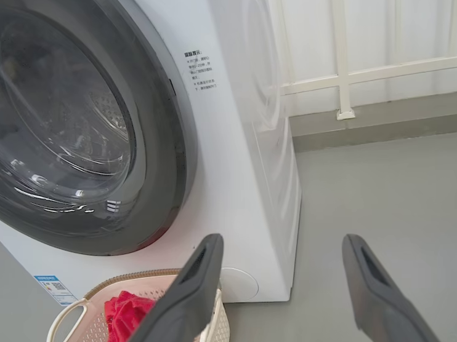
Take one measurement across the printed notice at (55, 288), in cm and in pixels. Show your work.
Actual size ≈ 9.3 cm
Edge pixels: (43, 275), (69, 303)
Apparent size = √((69 − 43)² + (303 − 275)²) = 38 px
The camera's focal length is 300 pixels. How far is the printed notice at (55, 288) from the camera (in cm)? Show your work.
Depth = focal length × actual size ÷ apparent size = 300 × 9.3 ÷ 38 = 73.4 cm
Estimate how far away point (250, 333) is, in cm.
59.9
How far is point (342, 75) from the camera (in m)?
1.17
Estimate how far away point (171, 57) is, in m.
0.38
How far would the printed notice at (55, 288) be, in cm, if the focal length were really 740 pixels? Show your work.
Depth = focal length × actual size ÷ apparent size = 740 × 9.3 ÷ 38 = 181.1 cm
